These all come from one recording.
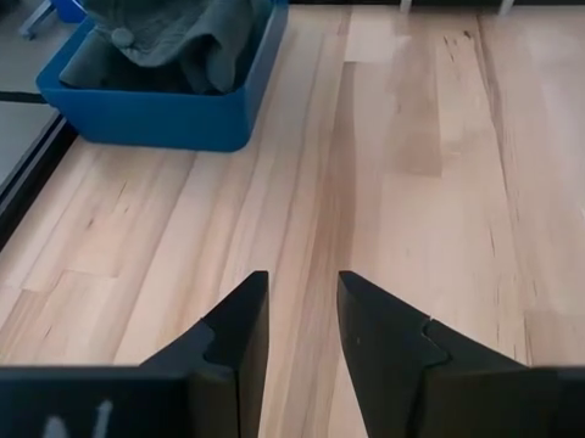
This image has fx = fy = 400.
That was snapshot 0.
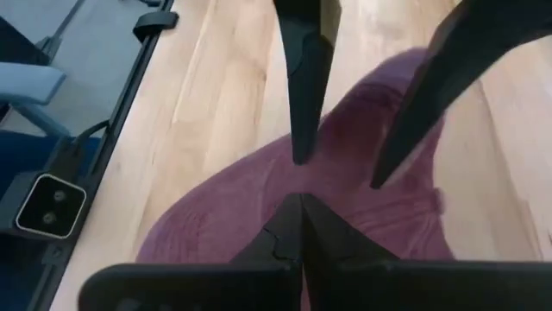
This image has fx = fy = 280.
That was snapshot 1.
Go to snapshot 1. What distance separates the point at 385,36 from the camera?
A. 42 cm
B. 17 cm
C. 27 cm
C

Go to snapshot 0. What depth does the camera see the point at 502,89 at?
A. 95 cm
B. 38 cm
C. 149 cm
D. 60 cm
B

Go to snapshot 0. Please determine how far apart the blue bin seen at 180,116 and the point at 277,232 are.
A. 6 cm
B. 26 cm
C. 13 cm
C

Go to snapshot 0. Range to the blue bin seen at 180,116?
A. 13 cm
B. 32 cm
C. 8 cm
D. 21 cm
B

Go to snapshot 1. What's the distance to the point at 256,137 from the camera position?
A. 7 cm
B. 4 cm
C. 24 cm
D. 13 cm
C

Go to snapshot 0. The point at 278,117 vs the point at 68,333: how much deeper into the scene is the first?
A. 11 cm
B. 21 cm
A

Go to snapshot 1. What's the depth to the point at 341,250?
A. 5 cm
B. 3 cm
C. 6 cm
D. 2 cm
C

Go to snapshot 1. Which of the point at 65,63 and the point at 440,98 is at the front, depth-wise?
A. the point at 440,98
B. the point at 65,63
A

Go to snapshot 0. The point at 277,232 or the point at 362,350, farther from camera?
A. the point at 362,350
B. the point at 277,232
B

